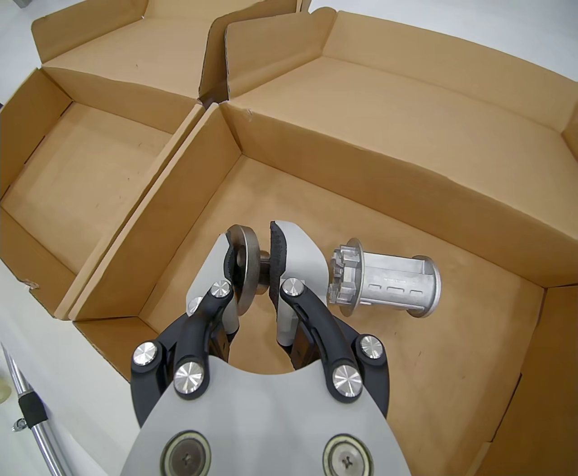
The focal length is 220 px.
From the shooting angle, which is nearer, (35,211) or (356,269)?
(356,269)

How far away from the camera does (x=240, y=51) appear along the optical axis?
0.177m

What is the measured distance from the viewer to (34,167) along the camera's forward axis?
0.304 m

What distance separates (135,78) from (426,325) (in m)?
0.369

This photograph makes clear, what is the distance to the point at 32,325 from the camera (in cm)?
23.6

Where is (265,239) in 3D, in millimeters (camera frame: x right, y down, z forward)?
(-9, 2, 214)

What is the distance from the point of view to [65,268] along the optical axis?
245 millimetres

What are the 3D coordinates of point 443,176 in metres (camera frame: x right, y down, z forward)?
(0.115, -0.042, 0.139)

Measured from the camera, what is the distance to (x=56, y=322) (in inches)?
9.16

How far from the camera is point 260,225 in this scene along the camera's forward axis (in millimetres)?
220

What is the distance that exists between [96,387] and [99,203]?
0.661 ft

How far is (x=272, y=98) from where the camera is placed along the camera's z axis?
18.6 cm

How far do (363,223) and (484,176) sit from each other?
0.095 metres

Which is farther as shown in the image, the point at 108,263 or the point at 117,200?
the point at 117,200

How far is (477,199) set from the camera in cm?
13.6

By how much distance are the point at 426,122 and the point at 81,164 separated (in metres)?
0.406

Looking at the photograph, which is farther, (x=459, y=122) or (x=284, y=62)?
(x=284, y=62)
